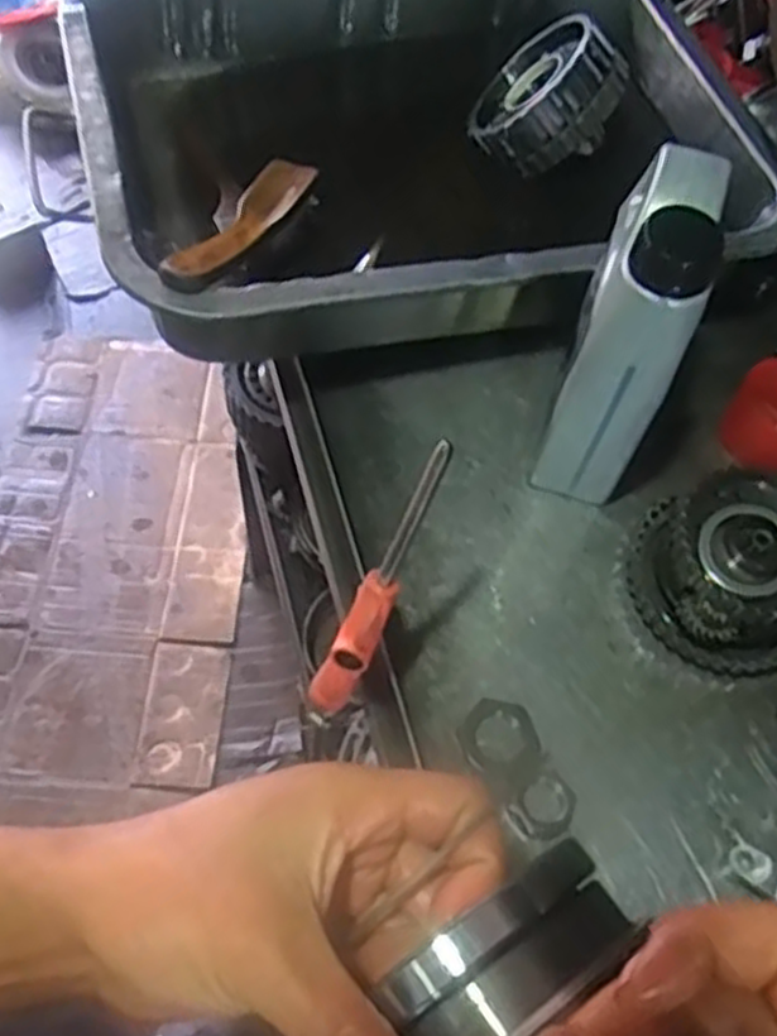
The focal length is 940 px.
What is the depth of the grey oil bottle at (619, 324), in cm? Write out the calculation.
Endpoints: (702, 150), (572, 498)
True size ≈ 22.6 cm
Size in the image = sqrt((702 - 572)^2 + (498 - 150)^2) = 371 px
Depth = focal length * true size / size in the image = 940 * 22.6 / 371 = 57.3 cm
